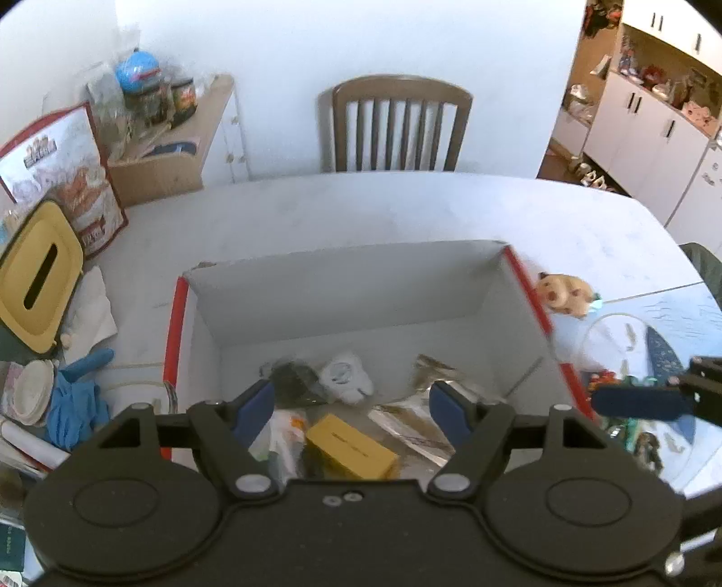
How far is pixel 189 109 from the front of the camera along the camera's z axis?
2.094 ft

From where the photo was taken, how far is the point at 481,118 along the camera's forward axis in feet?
3.549

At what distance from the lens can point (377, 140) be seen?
1.003 meters

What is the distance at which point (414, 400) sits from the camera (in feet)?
0.831

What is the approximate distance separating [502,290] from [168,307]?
359mm

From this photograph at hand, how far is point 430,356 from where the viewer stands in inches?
12.76

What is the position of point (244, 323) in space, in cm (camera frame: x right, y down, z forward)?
(-10.1, 1.5, 29.9)

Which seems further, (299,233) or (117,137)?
(117,137)

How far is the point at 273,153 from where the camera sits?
3.554 ft

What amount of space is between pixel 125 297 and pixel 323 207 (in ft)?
0.977

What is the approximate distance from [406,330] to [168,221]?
1.256 feet

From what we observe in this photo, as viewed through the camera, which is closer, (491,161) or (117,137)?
(117,137)

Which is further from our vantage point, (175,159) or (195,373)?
(175,159)

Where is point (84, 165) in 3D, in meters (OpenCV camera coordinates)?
(-0.368, -0.194, 0.316)

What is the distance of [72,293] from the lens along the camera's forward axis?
34.4 cm

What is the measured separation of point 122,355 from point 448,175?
551 millimetres

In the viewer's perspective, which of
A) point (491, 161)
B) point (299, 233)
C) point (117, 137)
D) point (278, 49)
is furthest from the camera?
point (491, 161)

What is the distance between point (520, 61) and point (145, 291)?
53.22 inches

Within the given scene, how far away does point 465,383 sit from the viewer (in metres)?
0.276

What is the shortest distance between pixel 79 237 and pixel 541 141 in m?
1.602

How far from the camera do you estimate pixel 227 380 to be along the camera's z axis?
0.301 meters

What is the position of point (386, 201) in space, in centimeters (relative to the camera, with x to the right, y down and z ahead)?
(4.8, -15.5, 47.5)

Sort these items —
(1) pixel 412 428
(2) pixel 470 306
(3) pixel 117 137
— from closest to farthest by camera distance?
(1) pixel 412 428, (2) pixel 470 306, (3) pixel 117 137
